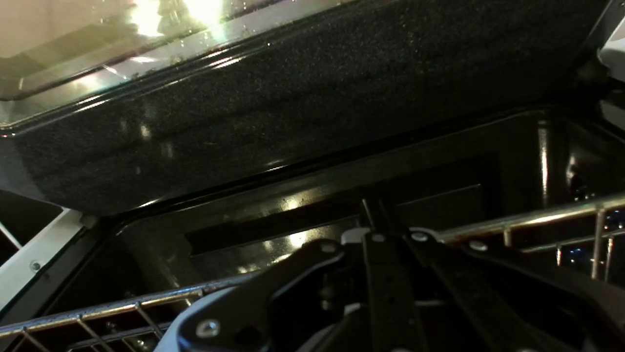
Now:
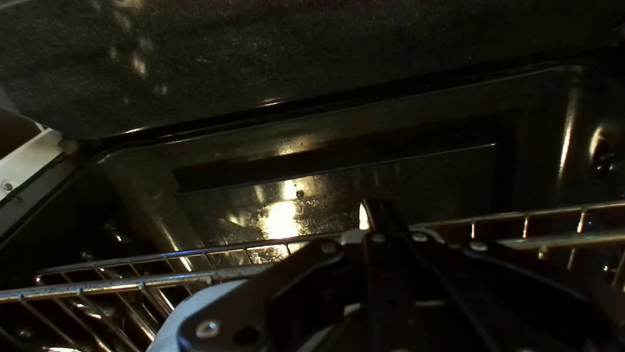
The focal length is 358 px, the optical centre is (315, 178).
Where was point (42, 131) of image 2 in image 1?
[64, 210]
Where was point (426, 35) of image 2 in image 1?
[400, 104]
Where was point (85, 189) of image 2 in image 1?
[106, 261]
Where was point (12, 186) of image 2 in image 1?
[40, 264]
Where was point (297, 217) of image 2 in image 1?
hidden
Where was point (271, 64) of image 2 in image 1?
[269, 140]
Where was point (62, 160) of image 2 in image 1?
[83, 234]
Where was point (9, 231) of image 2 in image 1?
[41, 310]
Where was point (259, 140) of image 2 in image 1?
[263, 200]
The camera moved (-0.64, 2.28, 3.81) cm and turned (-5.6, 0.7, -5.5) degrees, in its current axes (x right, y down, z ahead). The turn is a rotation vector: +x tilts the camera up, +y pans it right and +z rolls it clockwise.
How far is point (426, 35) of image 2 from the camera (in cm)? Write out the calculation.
In image 1: (400, 104)
Lens distortion: small
Without the rotation = (400, 104) rotated by (5.6, -0.7, 5.5) degrees = (406, 76)
Parallax in y = 76 - 35 = 41 px
Pixels from centre = 76 - 178 = -102 px
Depth = (focal length * move down - pixels from centre * move ahead) / parallax = (358 * 2.28 - (-102) * 3.81) / 41 = (816.24 - (-388.62)) / 41 = 1204.86 / 41 = 29.4 cm
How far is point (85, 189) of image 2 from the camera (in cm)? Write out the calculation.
In image 1: (106, 261)
Lens distortion: small
Without the rotation = (106, 261) rotated by (5.6, -0.7, 5.5) degrees = (98, 205)
Parallax in y = 205 - 189 = 16 px
Pixels from centre = 205 - 178 = 27 px
Depth = (focal length * move down - pixels from centre * move ahead) / parallax = (358 * 2.28 - 27 * 3.81) / 16 = (816.24 - 102.87) / 16 = 713.37 / 16 = 44.6 cm
